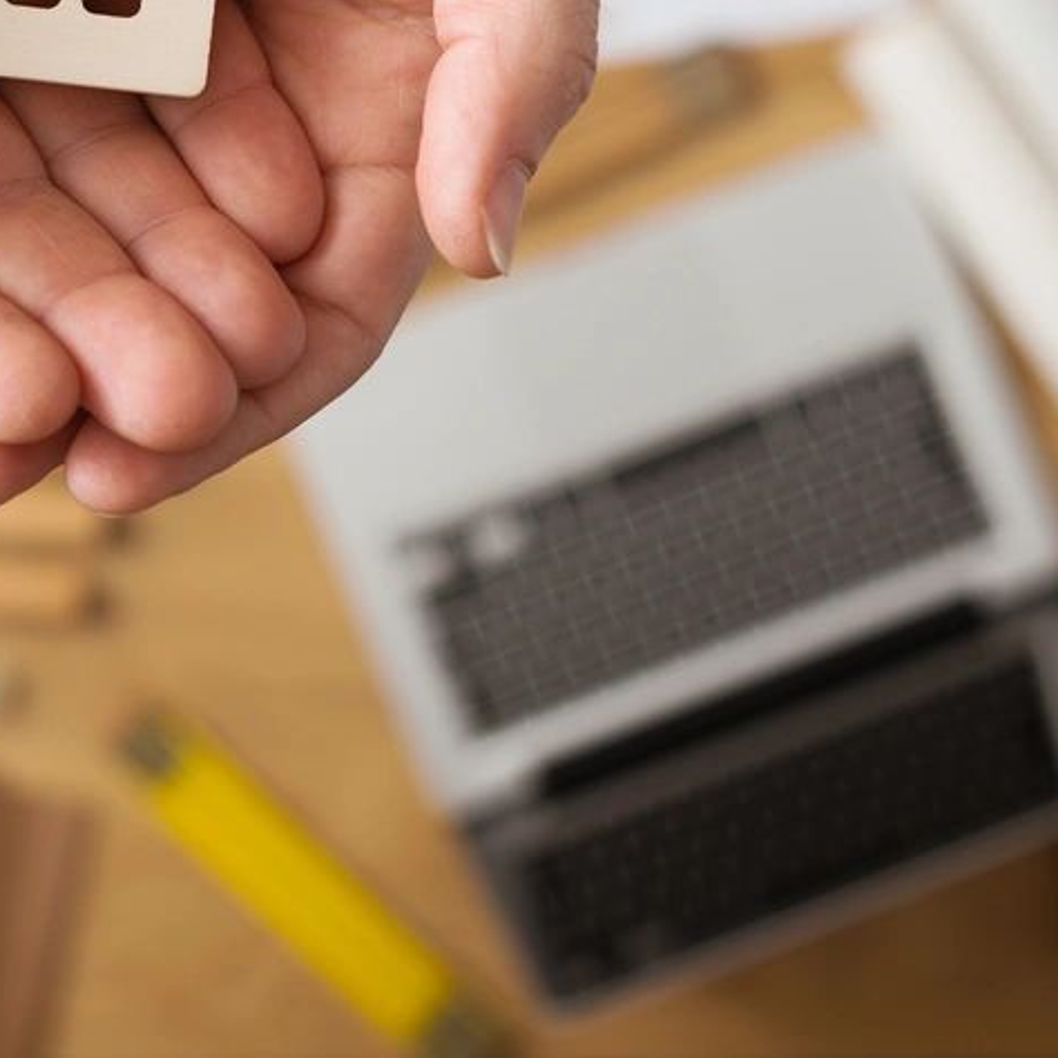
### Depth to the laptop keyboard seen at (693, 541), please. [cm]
165

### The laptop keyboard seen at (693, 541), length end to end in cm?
26

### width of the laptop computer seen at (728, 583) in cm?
36

